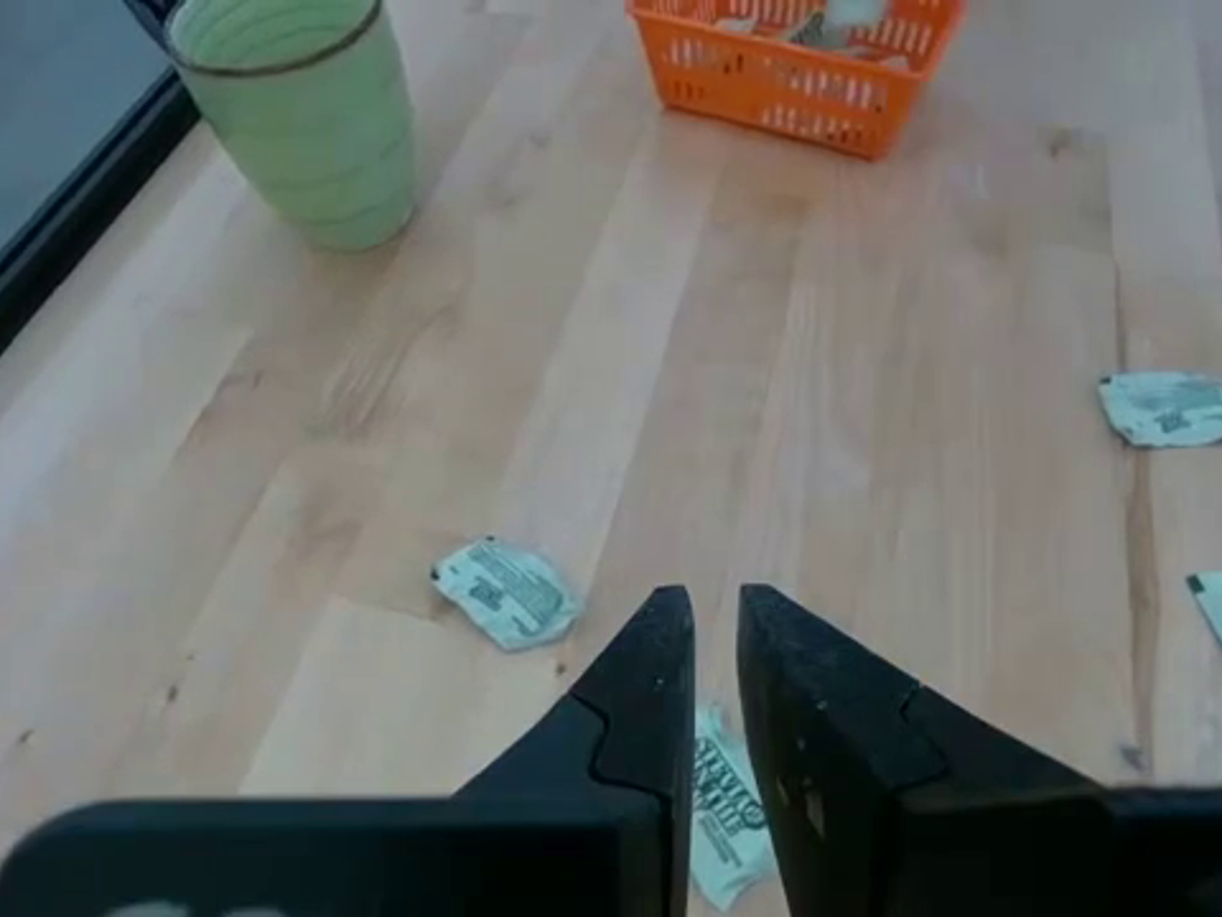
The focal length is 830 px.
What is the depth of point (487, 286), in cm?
38.2
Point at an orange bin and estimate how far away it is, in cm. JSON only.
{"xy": [823, 98], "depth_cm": 38.9}
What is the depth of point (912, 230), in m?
0.386
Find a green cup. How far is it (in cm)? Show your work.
Location: (314, 80)
Edges: (210, 124), (411, 124)
Apparent span = 411 - 210 = 201 px
True span: about 8.1 cm
Depth = focal length * true span / apparent span = 830 * 8.1 / 201 = 33.4 cm
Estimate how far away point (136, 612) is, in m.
0.303
